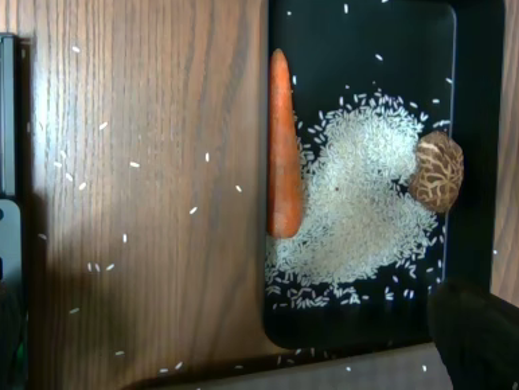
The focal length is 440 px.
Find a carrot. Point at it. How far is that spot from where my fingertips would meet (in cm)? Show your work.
Where the fingertips would meet: at (221, 303), depth ≈ 9.5 cm
Carrot: at (285, 183), depth ≈ 30.9 cm
Ahead = object depth - fingertip depth = 30.9 - 9.5 = 21.4 cm
Right of the fingertips ≈ 4.3 cm
Down from the fingertips ≈ -0.9 cm
Straight-line distance = √(ahead² + right² + down²) = √(21.4² + 4.3² + (-0.9)²) = 21.8 cm
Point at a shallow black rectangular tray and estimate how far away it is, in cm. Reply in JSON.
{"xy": [432, 28], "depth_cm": 35.1}
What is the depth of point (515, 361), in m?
0.07
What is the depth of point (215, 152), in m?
0.33
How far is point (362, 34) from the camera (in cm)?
33.8
